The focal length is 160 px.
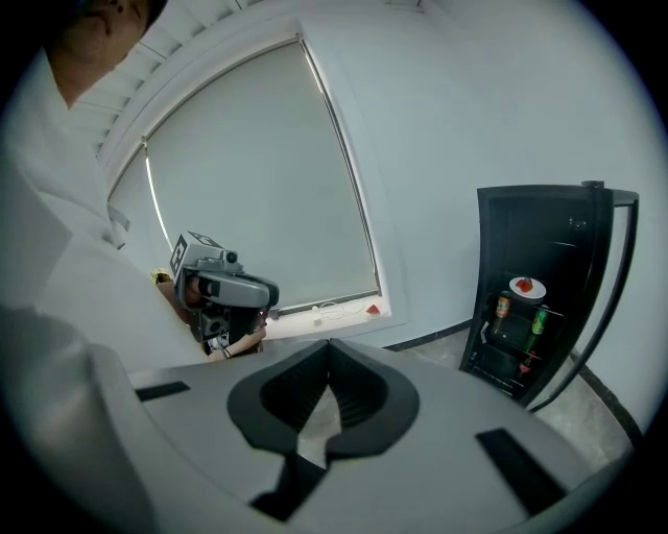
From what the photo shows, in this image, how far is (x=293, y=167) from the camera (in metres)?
0.820

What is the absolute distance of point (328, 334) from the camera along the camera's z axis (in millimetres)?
1010

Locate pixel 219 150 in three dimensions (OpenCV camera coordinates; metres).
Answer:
(-0.755, -0.754, 0.757)

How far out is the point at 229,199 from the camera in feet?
2.880

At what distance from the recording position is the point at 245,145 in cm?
75.8

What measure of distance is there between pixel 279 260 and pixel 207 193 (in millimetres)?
707

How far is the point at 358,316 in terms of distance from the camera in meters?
1.030

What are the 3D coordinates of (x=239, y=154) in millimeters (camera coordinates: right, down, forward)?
(-597, -694, 778)

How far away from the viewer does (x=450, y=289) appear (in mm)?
920

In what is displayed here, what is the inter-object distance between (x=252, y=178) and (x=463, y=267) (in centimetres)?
147.8

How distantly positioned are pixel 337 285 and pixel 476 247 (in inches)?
38.96

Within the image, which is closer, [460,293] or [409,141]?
[409,141]

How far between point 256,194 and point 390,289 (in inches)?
39.96

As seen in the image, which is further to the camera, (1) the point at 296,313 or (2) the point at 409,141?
(1) the point at 296,313

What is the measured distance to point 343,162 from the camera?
80.9cm

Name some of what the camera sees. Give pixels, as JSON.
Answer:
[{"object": "plate", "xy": [538, 290]}]

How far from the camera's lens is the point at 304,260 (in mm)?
1024
